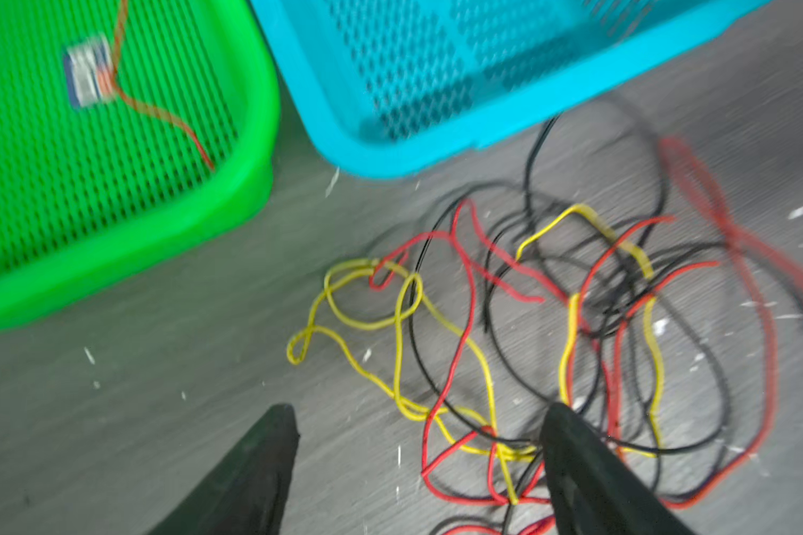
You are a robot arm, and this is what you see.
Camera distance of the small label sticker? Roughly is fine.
11 in

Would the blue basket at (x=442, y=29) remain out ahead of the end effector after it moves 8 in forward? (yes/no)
yes

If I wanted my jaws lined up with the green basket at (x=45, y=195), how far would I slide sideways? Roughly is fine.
left: 10 in

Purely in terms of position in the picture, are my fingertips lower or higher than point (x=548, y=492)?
higher

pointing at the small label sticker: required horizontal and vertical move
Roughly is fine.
left: 10 in / up: 3 in

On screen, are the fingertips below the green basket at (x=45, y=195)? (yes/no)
yes

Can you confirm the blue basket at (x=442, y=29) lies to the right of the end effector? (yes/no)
yes

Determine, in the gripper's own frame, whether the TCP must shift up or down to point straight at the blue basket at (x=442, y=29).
up

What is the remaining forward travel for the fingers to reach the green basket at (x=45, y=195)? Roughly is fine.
6 in

